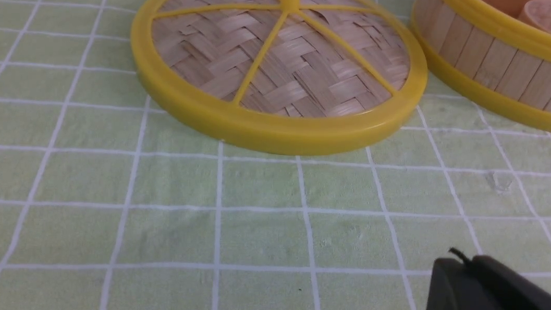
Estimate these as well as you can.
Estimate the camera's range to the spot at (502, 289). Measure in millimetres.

Around 97 millimetres

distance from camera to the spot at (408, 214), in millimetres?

Around 268 millimetres

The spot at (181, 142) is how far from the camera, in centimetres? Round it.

Around 28 centimetres

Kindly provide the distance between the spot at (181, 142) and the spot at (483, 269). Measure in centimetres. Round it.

Around 21 centimetres

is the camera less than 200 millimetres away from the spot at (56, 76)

No

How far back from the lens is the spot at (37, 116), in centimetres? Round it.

Around 28 centimetres

